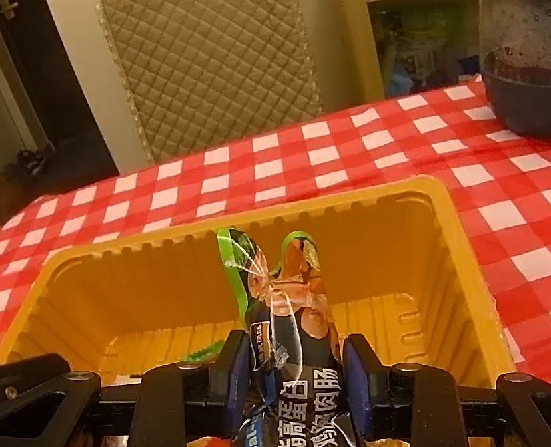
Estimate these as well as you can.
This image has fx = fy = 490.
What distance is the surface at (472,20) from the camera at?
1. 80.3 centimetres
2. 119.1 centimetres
2
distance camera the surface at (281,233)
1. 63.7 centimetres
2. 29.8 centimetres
2
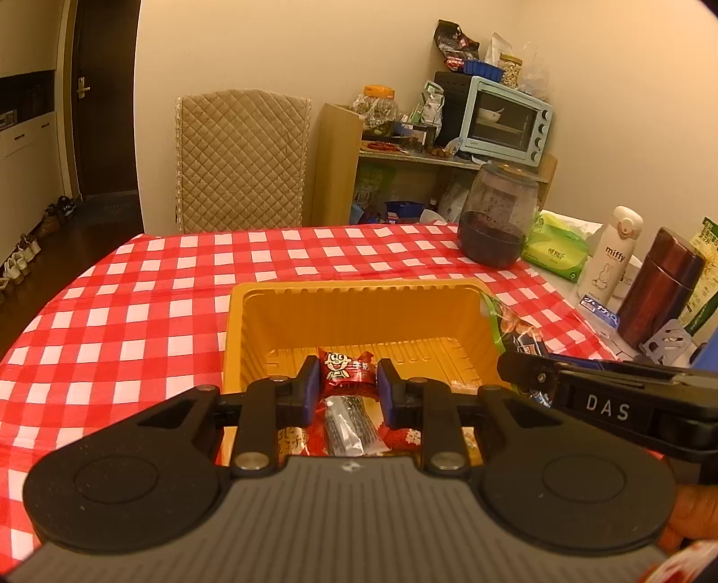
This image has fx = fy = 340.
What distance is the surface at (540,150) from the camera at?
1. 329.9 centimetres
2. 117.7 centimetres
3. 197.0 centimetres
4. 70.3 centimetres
2
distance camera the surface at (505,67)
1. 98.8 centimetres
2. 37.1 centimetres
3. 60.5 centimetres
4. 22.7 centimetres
1
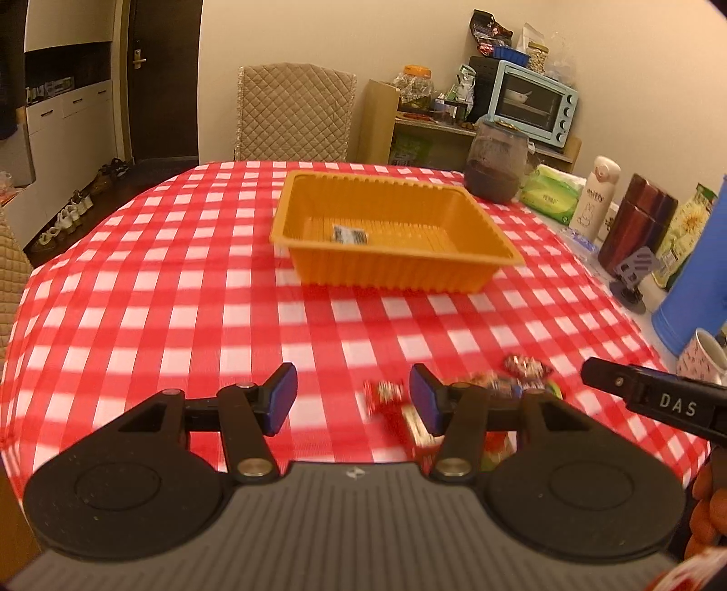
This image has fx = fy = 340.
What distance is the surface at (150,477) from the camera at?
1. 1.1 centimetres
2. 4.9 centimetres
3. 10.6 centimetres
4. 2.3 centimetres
2
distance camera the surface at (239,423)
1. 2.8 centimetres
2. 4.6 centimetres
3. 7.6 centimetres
3
